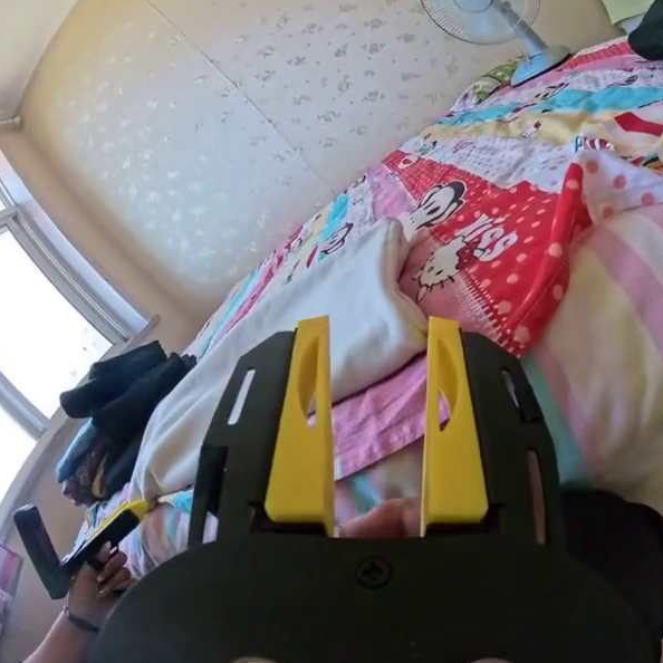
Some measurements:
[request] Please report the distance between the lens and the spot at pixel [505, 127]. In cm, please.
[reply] 52.6 cm.
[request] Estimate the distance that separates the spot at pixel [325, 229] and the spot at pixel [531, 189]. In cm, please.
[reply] 92.7 cm.
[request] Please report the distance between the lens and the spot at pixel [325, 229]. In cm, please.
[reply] 111.5 cm.
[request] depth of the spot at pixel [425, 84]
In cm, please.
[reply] 125.1 cm.
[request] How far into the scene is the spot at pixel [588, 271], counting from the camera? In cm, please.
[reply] 13.0 cm.
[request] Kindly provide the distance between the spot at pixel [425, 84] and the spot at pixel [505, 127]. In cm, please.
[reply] 109.0 cm.
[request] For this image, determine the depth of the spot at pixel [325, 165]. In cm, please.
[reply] 154.4 cm.
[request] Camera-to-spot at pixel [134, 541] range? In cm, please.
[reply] 37.3 cm.
